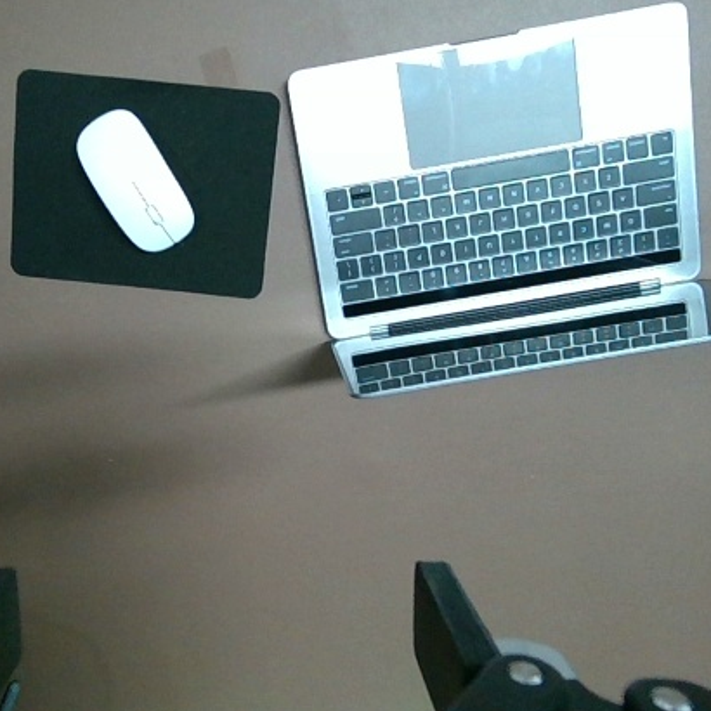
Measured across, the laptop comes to 30.4 centimetres.
